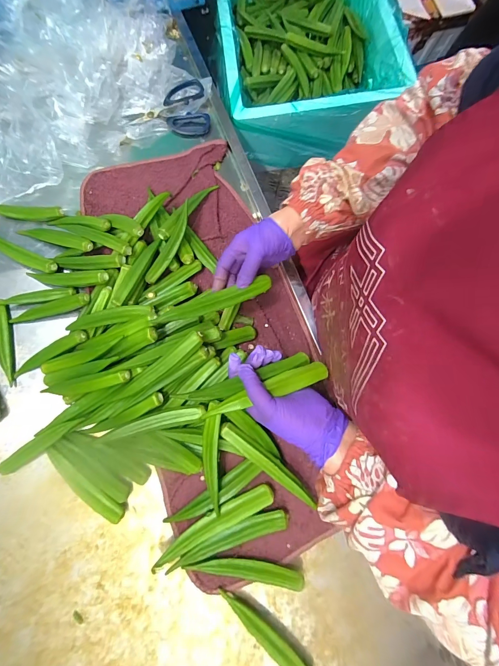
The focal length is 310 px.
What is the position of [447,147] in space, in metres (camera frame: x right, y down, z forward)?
(0.134, -0.129, 0.212)

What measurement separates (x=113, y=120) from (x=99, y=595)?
0.742m

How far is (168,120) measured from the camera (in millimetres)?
520

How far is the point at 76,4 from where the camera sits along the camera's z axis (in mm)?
420

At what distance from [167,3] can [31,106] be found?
1.123ft

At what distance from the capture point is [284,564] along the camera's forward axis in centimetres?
44.5

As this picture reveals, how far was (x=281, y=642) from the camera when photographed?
0.425 meters

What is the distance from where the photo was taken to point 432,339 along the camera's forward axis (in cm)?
20.8

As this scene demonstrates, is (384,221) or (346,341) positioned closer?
(384,221)

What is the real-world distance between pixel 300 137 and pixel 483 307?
0.598 m

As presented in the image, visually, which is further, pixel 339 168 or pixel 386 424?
pixel 339 168

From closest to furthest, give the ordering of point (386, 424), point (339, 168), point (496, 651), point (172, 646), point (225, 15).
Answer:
1. point (386, 424)
2. point (496, 651)
3. point (339, 168)
4. point (172, 646)
5. point (225, 15)

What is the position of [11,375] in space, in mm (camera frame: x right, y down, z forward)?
(-361, 60, 448)

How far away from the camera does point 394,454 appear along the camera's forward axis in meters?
0.234

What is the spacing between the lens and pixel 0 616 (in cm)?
41.5

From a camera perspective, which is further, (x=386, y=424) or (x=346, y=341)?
(x=346, y=341)

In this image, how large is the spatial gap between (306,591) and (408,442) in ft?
1.114

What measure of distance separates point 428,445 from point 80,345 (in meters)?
0.415

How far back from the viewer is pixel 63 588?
1.401 ft

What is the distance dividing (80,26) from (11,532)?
773 millimetres

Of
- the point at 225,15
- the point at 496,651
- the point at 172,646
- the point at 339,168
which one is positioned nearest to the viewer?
the point at 496,651

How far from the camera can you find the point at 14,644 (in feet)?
1.356

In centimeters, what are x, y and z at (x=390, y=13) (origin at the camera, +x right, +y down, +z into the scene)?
(27.5, -63.2, 56.6)
